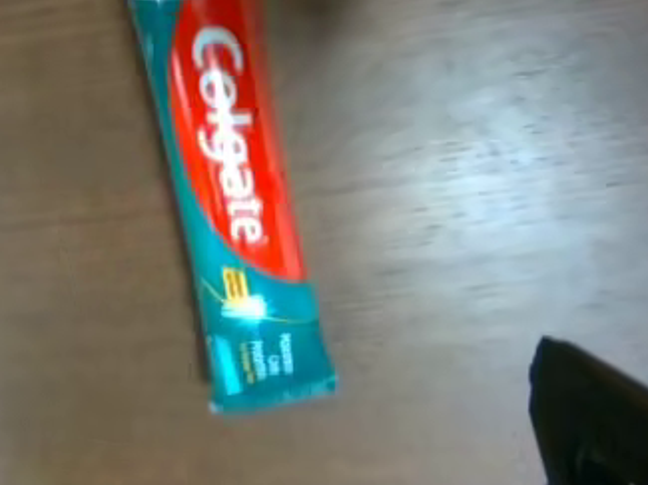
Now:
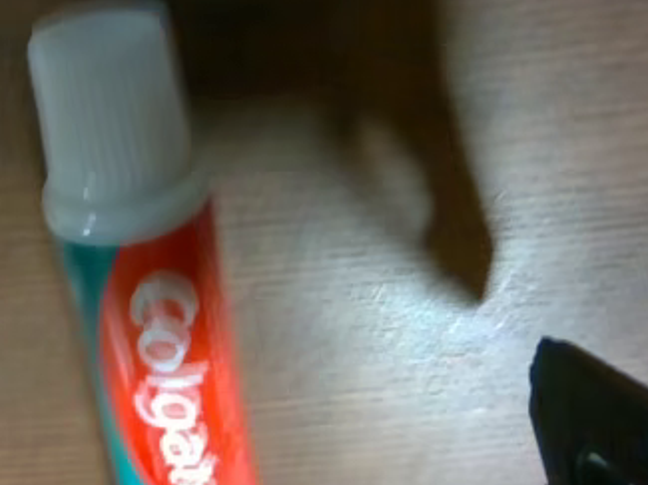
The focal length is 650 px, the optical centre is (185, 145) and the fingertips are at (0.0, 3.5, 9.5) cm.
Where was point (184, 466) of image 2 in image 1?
[239, 198]
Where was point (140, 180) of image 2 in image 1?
out of view
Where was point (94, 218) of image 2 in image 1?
out of view
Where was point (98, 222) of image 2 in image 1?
out of view
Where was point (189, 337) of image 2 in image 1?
[239, 84]
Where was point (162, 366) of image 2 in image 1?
[219, 105]
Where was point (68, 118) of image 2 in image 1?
out of view
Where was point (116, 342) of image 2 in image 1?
[181, 83]
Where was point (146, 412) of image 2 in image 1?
[207, 146]
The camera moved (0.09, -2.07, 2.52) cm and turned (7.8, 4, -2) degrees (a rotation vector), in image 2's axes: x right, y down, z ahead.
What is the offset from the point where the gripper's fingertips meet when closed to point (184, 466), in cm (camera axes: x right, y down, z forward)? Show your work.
Same point in image 1: (239, 198)
Lens distortion: small
With the camera's turn undone = (239, 198) rotated by (-7.8, -4, 2) degrees = (191, 289)
Parallax in y = 289 - 466 = -177 px
Pixels from centre = 289 - 145 = 144 px
Depth = (focal length · move down - pixels from centre · move ahead) / parallax = (650 · (-2.07) - 144 · 2.52) / (-177) = (-1345.5 - 362.88) / (-177) = -1708.38 / (-177) = 9.7 cm
Right of the camera = (x - centre x) · depth / focal length = (184 - 185) · 9.7 / 650 = 0.0 cm
Down from the camera = (y - centre y) · depth / focal length = (466 - 145) · 9.7 / 650 = 4.8 cm
From the fingertips = (right, down, depth) - fingertips = (0.0, 4.8, 9.7) - (0.0, 3.5, 9.5) = (0.0, 1.3, 0.2) cm
Between the fingers? maybe
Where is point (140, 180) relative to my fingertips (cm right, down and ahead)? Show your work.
Same point in image 1: out of view, so can't triangulate
Depth by eye ≈ 7.6 cm
Right of the camera = (x - centre x) · depth / focal length = (140 - 185) · 7.6 / 650 = -0.5 cm
Down from the camera = (y - centre y) · depth / focal length = (180 - 145) · 7.6 / 650 = 0.4 cm
From the fingertips = (right, down, depth) - fingertips = (-0.5, 0.4, 7.6) - (0.0, 3.5, 9.5) = (-0.5, -3.1, -1.9) cm
Between the fingers? no
